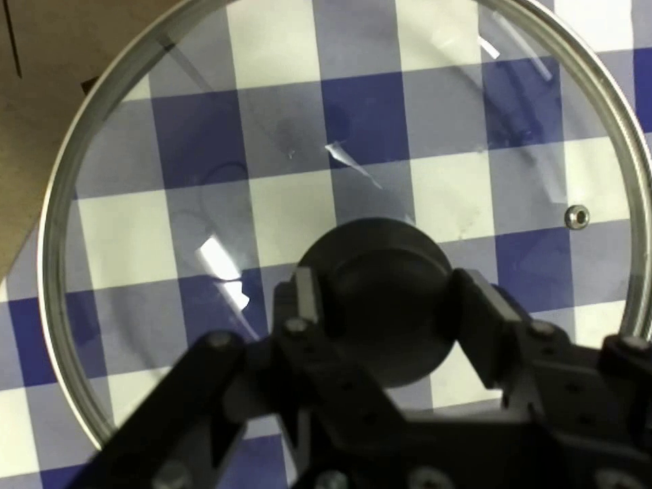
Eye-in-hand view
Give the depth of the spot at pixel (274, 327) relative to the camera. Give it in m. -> I'd estimate 0.126 meters.
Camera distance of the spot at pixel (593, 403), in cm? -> It's about 9.6 centimeters away.
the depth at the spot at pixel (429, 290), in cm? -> It's about 15.6 centimeters away.
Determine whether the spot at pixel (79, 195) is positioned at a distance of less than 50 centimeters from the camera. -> Yes.
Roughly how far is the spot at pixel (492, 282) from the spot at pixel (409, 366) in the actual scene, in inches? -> Straight line: 4.9 inches.
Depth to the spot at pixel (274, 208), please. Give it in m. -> Looks like 0.245 meters.
